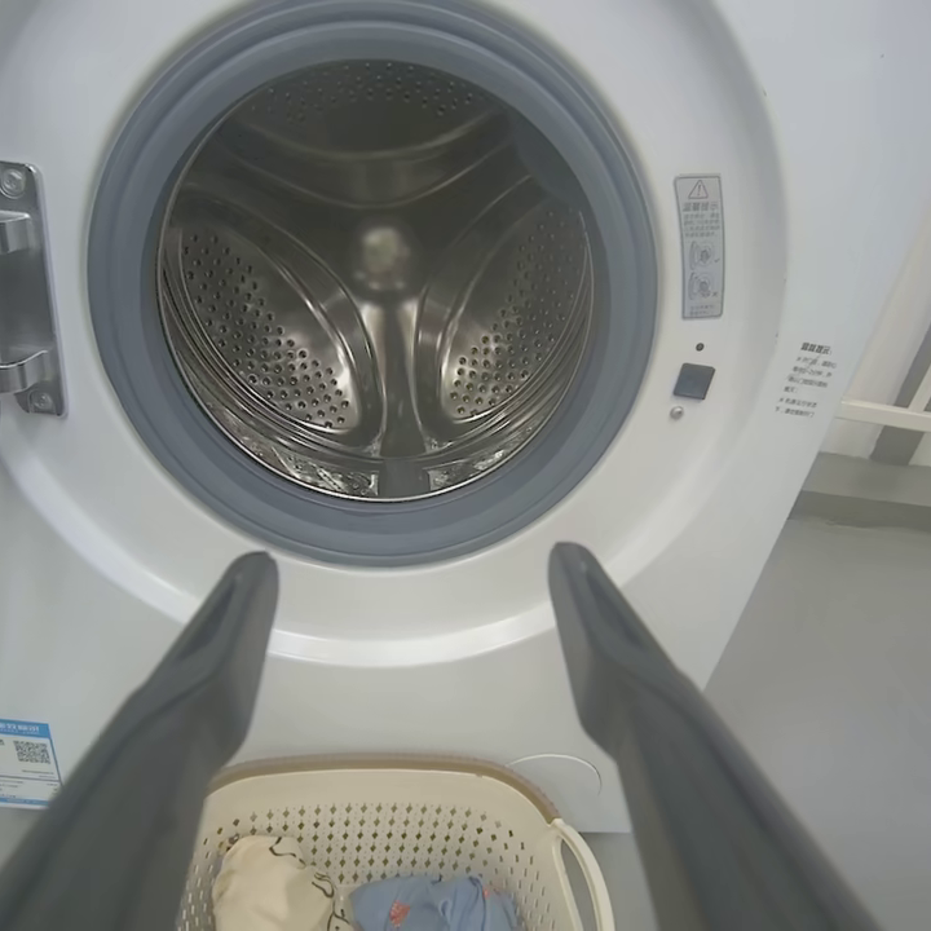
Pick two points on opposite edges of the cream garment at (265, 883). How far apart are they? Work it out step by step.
Actual span ≈ 8.5 cm
Edges: (214, 883), (331, 883)
Span in pixels = 331 − 214 = 117 px
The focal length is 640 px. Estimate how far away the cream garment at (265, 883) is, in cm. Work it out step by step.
Distance from the camera = focal length × actual span ÷ span in pixels = 640 × 8.5 ÷ 117 = 46.5 cm
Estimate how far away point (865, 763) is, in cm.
77.5
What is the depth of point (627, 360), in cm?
39.6
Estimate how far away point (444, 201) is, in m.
0.63
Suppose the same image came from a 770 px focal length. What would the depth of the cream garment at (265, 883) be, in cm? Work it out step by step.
Distance from the camera = focal length × actual span ÷ span in pixels = 770 × 8.5 ÷ 117 = 55.9 cm
